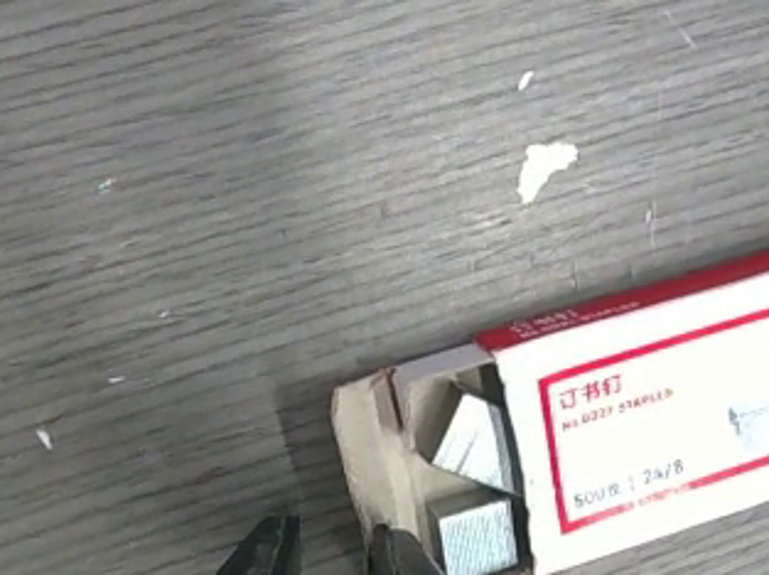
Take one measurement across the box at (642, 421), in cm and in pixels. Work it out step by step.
True size ≈ 3.9 cm
Endpoints: (605, 297), (675, 530)
Apparent size = sqrt((675 - 605)^2 + (530 - 297)^2) = 243 px
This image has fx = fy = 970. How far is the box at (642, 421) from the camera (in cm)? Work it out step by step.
Distance = focal length * true size / apparent size = 970 * 3.9 / 243 = 15.6 cm
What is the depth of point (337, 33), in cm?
13.0
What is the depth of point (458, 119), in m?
0.14
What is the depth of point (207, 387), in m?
0.14
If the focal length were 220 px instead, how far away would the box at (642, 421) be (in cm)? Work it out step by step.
Distance = focal length * true size / apparent size = 220 * 3.9 / 243 = 3.5 cm
